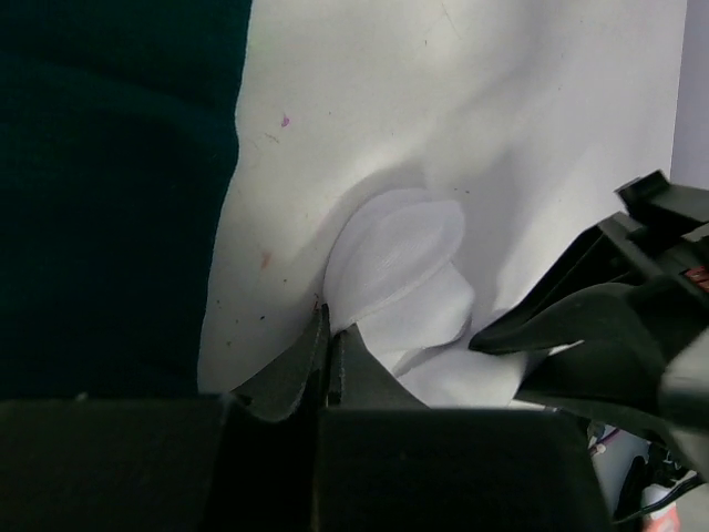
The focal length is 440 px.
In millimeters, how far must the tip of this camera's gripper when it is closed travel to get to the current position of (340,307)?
6

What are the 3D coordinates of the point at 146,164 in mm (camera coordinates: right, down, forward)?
(-46, -23, 95)

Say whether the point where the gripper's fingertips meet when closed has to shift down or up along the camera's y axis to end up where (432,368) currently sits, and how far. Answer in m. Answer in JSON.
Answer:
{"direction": "down", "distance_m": 0.025}

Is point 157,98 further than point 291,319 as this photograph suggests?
No

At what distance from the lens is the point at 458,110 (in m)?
0.186

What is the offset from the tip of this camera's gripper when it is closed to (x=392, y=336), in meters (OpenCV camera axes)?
(0.021, 0.008, 0.017)

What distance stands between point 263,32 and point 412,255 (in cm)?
8.5

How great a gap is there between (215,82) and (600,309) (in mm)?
118

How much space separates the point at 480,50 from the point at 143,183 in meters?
0.157

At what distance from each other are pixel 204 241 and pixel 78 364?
0.128 feet

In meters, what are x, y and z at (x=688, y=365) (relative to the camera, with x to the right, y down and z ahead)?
(0.075, 0.022, 0.096)

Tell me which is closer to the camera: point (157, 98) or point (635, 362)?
point (157, 98)

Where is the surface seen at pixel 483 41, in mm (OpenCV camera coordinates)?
(57, -100, 189)

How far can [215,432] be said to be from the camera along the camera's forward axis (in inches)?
1.38

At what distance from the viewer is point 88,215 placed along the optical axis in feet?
0.292

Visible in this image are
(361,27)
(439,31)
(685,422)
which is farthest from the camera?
(439,31)

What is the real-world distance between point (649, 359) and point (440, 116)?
118mm

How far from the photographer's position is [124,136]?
3.58 inches

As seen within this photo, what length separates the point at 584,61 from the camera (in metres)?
0.268

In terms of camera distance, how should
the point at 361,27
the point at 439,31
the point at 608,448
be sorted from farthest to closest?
the point at 608,448 → the point at 439,31 → the point at 361,27

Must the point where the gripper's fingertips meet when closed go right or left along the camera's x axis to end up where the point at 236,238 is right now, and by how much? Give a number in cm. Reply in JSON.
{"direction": "left", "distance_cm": 2.7}

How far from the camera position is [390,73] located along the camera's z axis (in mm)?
154

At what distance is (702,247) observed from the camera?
0.365ft

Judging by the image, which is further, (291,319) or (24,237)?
(291,319)

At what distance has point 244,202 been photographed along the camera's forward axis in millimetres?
124

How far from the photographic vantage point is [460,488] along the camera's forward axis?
1.14 inches

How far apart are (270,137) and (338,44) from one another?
3.9 cm
